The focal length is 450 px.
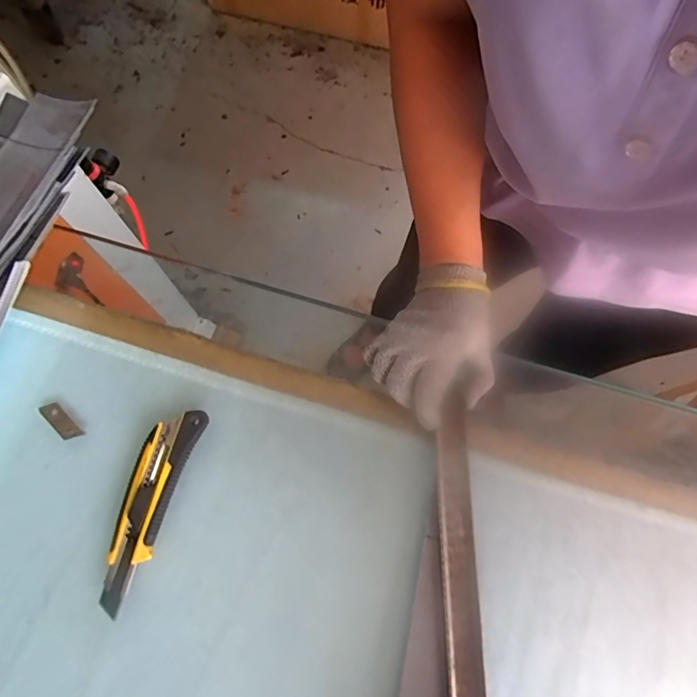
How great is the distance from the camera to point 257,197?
4.737 feet

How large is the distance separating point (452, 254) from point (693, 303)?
0.214 m

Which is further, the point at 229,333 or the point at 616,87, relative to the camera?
the point at 229,333

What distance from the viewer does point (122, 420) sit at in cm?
41.2

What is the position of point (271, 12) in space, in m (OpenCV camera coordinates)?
(-0.296, -1.288, 1.721)

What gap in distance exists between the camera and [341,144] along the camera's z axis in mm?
1511

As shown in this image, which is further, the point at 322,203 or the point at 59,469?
the point at 322,203

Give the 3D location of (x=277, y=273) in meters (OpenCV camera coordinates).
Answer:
(-0.213, -0.226, 1.349)

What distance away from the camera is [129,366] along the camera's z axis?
0.432m

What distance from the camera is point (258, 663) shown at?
0.358 meters

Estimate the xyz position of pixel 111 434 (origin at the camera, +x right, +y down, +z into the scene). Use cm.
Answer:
(-21.4, 7.8, 40.6)

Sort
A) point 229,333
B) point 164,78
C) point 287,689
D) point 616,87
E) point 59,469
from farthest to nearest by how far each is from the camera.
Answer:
point 164,78
point 229,333
point 59,469
point 287,689
point 616,87

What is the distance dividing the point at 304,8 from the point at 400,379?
6.066 ft

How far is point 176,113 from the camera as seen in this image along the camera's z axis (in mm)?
1555

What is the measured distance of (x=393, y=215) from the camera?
137.5cm

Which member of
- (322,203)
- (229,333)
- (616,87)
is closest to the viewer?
(616,87)

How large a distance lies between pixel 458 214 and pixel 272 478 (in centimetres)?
28.2

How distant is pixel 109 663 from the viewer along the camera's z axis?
0.351 m

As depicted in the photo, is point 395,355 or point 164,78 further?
point 164,78

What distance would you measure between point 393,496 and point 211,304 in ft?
3.374

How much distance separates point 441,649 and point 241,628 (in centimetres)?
15.8

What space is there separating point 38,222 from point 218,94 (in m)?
1.390

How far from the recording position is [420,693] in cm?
33.7
